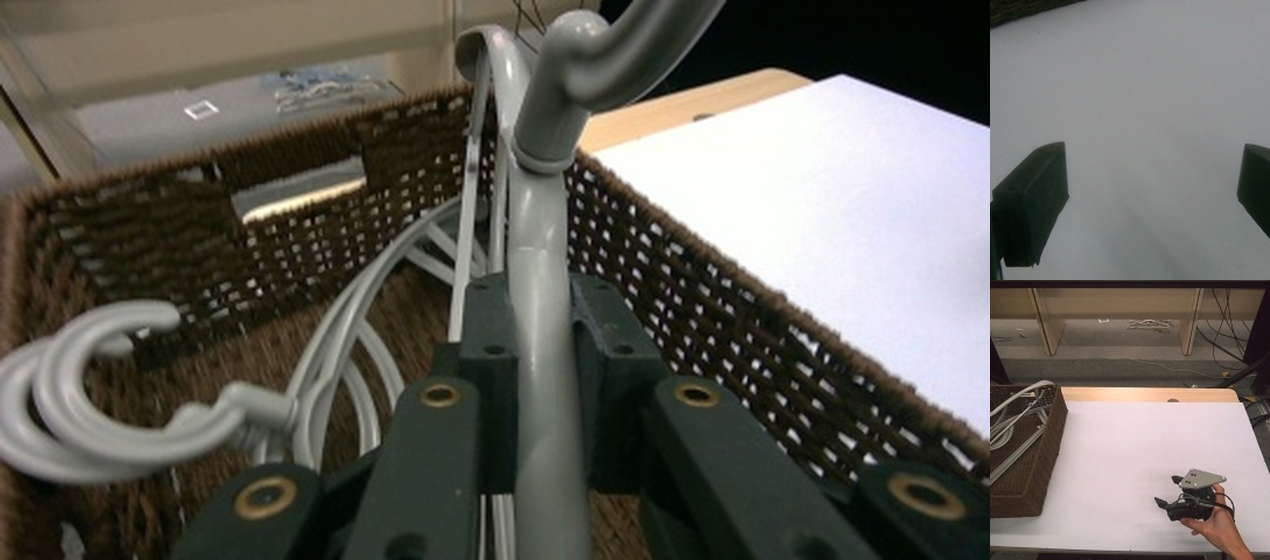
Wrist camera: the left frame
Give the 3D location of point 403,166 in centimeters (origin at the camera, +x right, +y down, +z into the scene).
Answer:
(-6.1, -7.5, 33.6)

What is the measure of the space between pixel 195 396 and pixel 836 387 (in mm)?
315

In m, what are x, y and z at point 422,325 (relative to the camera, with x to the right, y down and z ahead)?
(-0.048, 0.029, 0.330)

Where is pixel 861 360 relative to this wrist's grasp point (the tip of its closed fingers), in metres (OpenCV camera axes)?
(0.120, 0.021, 0.065)

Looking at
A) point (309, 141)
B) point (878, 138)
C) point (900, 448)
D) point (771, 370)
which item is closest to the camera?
point (900, 448)

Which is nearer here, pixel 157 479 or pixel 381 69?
pixel 157 479

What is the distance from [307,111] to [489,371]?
2128 millimetres

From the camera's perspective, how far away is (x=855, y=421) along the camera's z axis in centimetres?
18.6

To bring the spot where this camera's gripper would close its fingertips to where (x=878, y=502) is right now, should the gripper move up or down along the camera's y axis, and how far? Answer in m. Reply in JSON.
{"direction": "down", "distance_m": 0.017}

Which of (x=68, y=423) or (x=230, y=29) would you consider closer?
(x=68, y=423)

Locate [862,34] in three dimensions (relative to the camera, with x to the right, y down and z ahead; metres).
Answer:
(0.779, -0.523, 1.065)

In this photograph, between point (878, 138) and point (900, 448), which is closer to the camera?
point (900, 448)

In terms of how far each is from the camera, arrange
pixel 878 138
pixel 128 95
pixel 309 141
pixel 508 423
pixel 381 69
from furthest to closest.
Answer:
pixel 381 69
pixel 128 95
pixel 878 138
pixel 309 141
pixel 508 423

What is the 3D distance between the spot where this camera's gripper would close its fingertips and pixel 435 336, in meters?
0.218

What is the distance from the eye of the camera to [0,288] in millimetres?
194

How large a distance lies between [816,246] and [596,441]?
1.403ft

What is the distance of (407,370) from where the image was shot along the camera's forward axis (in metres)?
0.304

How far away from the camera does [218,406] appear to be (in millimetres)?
177

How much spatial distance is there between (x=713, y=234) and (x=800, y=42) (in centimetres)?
106.6

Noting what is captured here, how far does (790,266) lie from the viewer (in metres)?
0.400

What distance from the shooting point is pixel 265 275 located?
1.059 feet

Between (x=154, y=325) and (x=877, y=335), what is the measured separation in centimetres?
42.7

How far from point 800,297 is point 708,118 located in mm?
335

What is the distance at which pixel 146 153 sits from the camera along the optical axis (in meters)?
1.705

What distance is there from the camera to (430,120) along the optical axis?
0.328m

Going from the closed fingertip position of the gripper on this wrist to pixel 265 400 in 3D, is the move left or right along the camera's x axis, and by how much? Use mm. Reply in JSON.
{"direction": "left", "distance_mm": 94}

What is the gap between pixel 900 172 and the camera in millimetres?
518
